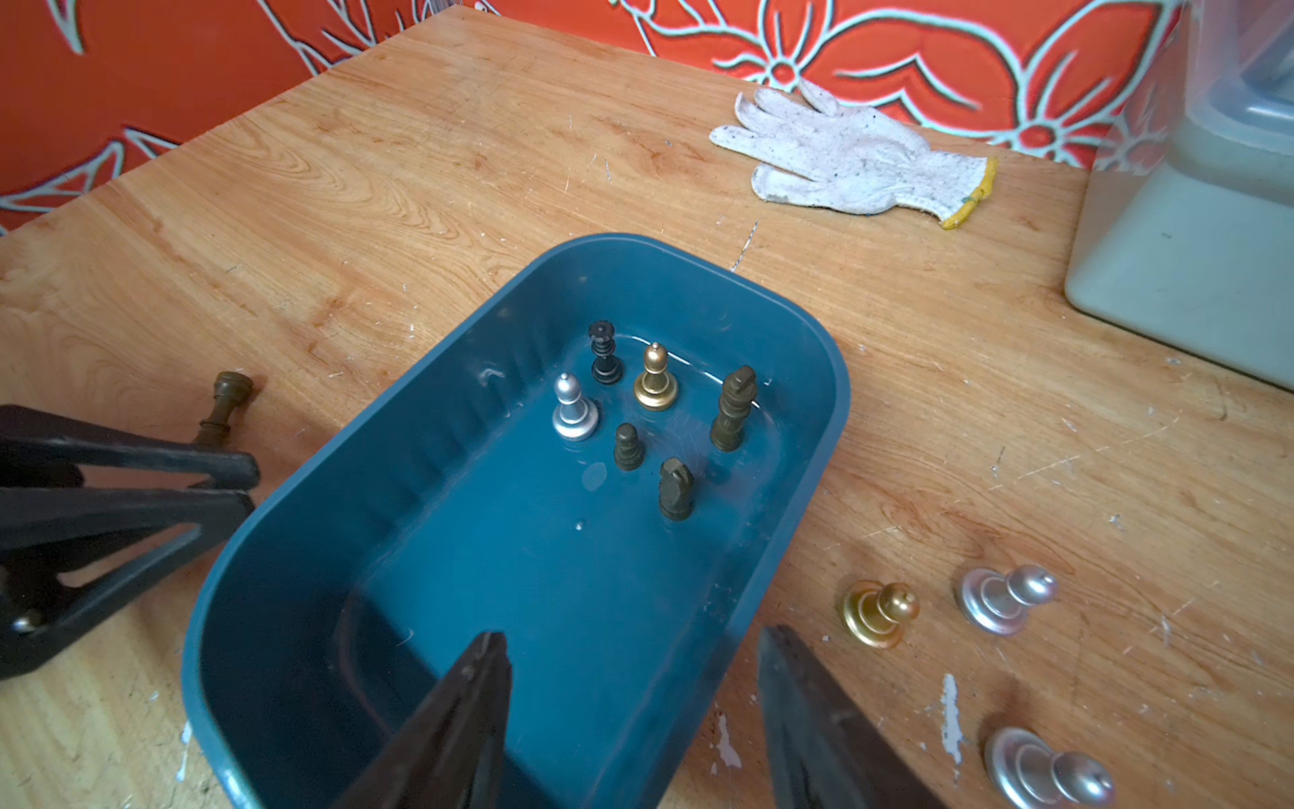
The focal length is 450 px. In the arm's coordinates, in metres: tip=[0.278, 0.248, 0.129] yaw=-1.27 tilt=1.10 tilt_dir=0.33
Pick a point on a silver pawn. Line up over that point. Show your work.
Silver pawn: at (1004, 600)
Spot straight below the gripper: (646, 700)
Offset right in the picture: about 0.148 m
Offset up in the picture: about 0.034 m
Picture right, in the arm's axes = (cos(yaw), sin(yaw)) = (cos(-1.27), sin(-1.27)) = (0.296, -0.955)
Picture up, in the arm's axes = (-sin(yaw), cos(yaw)) = (0.955, 0.296)
Move = offset right * picture right + offset up * picture up = 0.148 * (0.296, -0.955) + 0.034 * (0.955, 0.296) = (0.076, -0.131) m
New position = tip + move = (0.278, 0.248) + (0.076, -0.131) = (0.354, 0.117) m
Length of the move = sqrt(0.076^2 + (-0.131)^2) = 0.151 m
Lined up before moving (within 0.02 m)? 0.151 >= 0.02, so no
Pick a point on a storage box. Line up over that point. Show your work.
Storage box: at (491, 559)
Spot straight below the gripper: (646, 700)
Offset right in the picture: about -0.075 m
Offset up in the picture: about 0.054 m
Picture right, in the arm's axes = (cos(yaw), sin(yaw)) = (cos(-1.27), sin(-1.27)) = (0.296, -0.955)
Picture up, in the arm's axes = (-sin(yaw), cos(yaw)) = (0.955, 0.296)
Move = offset right * picture right + offset up * picture up = -0.075 * (0.296, -0.955) + 0.054 * (0.955, 0.296) = (0.029, 0.088) m
New position = tip + move = (0.278, 0.248) + (0.029, 0.088) = (0.307, 0.336) m
Length of the move = sqrt(0.029^2 + 0.088^2) = 0.093 m
Lined up before moving (within 0.02 m)? 0.093 >= 0.02, so no
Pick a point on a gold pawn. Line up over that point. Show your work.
Gold pawn: at (879, 611)
Spot straight below the gripper: (646, 700)
Offset right in the picture: about 0.095 m
Offset up in the picture: about 0.028 m
Picture right, in the arm's axes = (cos(yaw), sin(yaw)) = (cos(-1.27), sin(-1.27)) = (0.296, -0.955)
Picture up, in the arm's axes = (-sin(yaw), cos(yaw)) = (0.955, 0.296)
Move = offset right * picture right + offset up * picture up = 0.095 * (0.296, -0.955) + 0.028 * (0.955, 0.296) = (0.055, -0.082) m
New position = tip + move = (0.278, 0.248) + (0.055, -0.082) = (0.333, 0.166) m
Length of the move = sqrt(0.055^2 + (-0.082)^2) = 0.099 m
Lined up before moving (within 0.02 m)? 0.099 >= 0.02, so no
